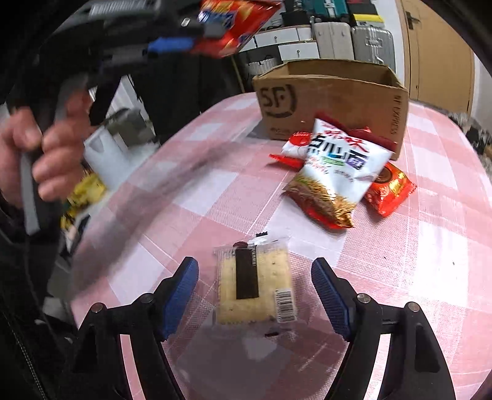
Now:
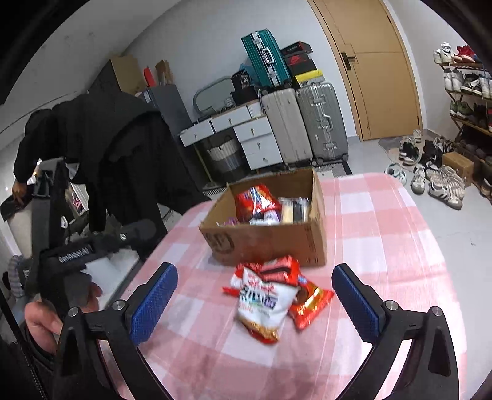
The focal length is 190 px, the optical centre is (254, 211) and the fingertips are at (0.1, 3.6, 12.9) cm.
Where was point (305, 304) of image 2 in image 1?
[390, 186]
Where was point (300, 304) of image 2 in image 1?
[383, 183]
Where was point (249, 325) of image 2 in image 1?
[314, 196]
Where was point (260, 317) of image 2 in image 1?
[338, 182]
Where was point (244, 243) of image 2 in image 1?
[311, 103]
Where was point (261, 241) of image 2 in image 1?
[335, 103]
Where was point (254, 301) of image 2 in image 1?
[332, 156]
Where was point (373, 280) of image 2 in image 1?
[445, 192]
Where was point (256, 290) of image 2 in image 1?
[336, 142]
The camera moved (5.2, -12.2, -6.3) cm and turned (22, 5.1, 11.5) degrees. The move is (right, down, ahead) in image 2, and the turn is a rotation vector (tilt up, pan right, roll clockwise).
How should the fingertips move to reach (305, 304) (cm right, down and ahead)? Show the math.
Match in image 1: (390, 186)
Lens distortion: too large to triangulate
Depth by eye ~ 23.9 cm
Right of the camera ~ 7.2 cm
Down from the camera ~ 13.2 cm
Offset = (right, down, depth) - fingertips = (7.2, 13.2, 23.9) - (0.1, 3.6, 12.9) = (7.1, 9.6, 11.0) cm
Is that point where the fingertips would close? no
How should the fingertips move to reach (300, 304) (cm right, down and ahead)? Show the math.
Match in image 1: (383, 183)
Lens distortion: too large to triangulate
Depth by eye ~ 24.1 cm
Right of the camera ~ 6.4 cm
Down from the camera ~ 13.2 cm
Offset = (right, down, depth) - fingertips = (6.4, 13.2, 24.1) - (0.1, 3.6, 12.9) = (6.3, 9.6, 11.2) cm
Is that point where the fingertips would close? no
